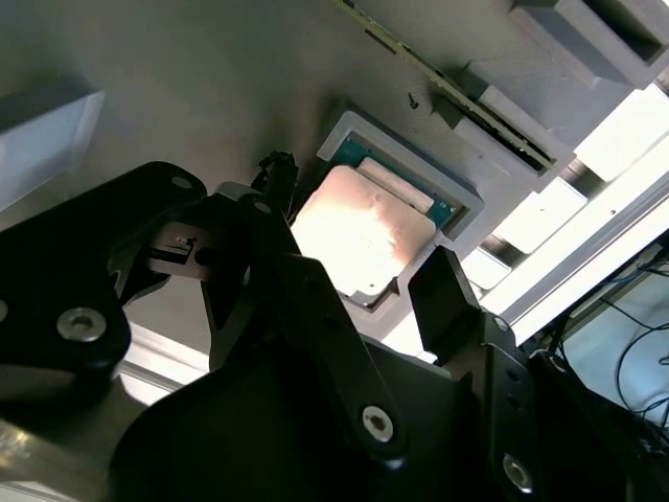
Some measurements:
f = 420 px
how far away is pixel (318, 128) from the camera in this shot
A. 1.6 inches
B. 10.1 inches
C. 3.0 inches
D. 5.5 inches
D
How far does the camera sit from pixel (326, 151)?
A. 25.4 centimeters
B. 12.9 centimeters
B
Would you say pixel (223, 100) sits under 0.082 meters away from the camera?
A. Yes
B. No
B
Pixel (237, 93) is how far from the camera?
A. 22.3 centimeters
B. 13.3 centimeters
B
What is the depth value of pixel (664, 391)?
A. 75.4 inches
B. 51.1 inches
B
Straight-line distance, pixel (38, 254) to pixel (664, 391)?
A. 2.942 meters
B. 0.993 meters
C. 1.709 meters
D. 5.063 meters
C
